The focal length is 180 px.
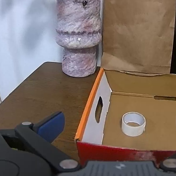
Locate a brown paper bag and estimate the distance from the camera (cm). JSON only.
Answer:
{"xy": [138, 29], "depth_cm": 44.7}

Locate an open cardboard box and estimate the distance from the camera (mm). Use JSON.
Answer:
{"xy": [90, 102], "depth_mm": 301}

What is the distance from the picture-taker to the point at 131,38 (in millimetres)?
464

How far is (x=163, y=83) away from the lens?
1.308 feet

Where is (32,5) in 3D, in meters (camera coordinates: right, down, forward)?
(-0.212, -0.290, 0.571)

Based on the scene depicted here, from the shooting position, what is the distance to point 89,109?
0.956 feet

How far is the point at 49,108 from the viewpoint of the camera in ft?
1.329

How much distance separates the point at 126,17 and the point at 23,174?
18.56 inches

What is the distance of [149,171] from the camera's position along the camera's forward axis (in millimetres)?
56

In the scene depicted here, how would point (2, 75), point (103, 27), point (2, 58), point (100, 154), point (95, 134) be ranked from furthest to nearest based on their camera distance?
point (2, 75) > point (2, 58) > point (103, 27) > point (95, 134) > point (100, 154)

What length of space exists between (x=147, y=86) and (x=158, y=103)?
0.168ft

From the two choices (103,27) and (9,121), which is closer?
(9,121)

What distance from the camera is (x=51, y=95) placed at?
452 mm

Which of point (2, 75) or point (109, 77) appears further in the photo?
point (2, 75)

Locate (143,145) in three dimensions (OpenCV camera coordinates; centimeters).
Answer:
(9.7, 10.7, 30.2)

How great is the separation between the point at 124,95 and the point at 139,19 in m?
0.209

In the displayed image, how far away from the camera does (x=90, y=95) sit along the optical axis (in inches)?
12.52

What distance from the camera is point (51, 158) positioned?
0.069 meters

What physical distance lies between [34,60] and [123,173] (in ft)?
2.247
